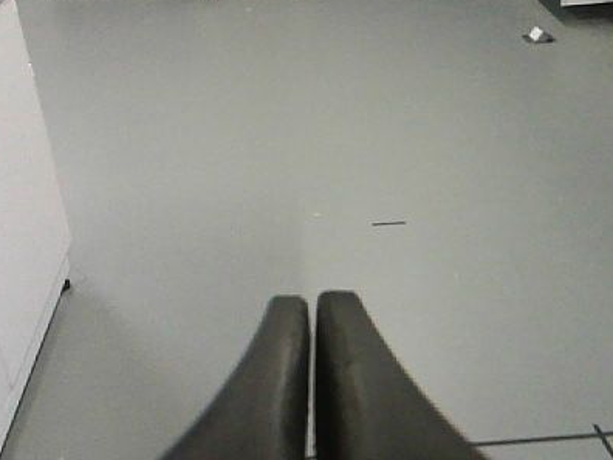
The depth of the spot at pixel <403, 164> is 221 centimeters.
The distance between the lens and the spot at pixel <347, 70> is 283 centimeters.
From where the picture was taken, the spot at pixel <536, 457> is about 135 centimeters away.
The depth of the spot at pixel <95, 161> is 234 centimeters.
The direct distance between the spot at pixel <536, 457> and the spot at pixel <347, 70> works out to 180 centimeters.
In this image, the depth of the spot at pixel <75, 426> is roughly 146 centimeters.
